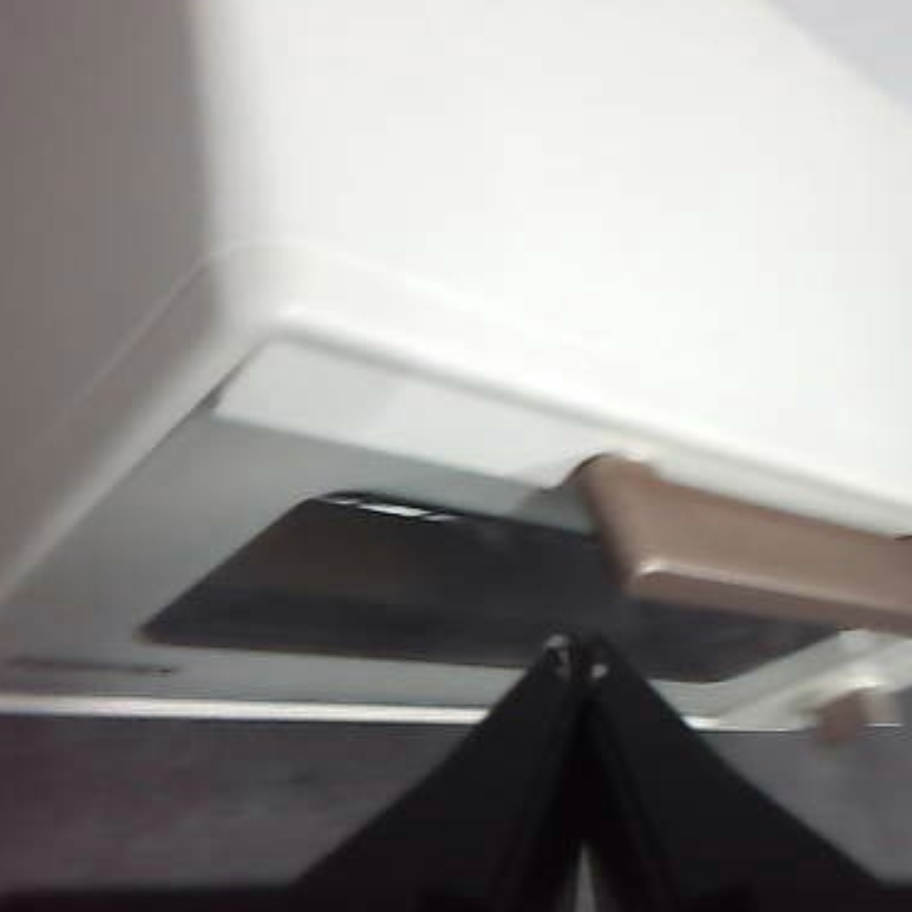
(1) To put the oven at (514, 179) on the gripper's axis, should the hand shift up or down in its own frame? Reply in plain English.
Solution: In the gripper's frame, the vertical direction toward the oven at (514, 179) is up.
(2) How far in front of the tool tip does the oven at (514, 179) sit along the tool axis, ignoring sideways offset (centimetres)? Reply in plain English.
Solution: Moving straight along its axis, the tool tip reaches the level of the oven at (514, 179) after 11.2 centimetres.
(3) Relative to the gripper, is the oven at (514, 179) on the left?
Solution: yes
